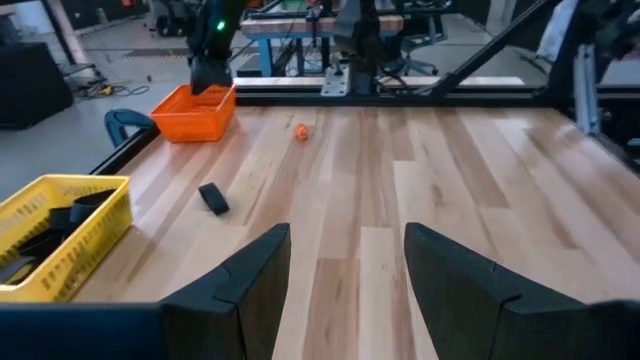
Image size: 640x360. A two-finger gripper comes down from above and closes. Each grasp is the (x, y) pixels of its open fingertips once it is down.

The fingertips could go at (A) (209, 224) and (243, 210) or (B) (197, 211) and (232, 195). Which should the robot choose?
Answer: B

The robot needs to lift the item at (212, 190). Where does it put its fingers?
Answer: [[198, 209], [230, 195]]

